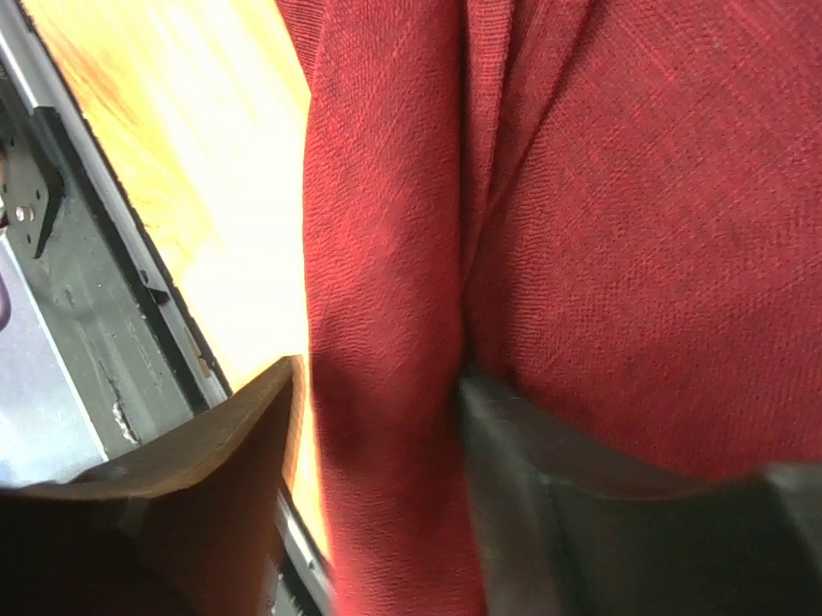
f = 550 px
Operator: sideways move needed to align with the cloth at (622,180)? (in millimeters)
Robot: Roughly 48mm right for the cloth at (622,180).
Operator: How far ahead of your fingertips is the cloth at (622,180), counting only the way the gripper faces? (in millimeters)
Robot: 8mm from the fingertips.
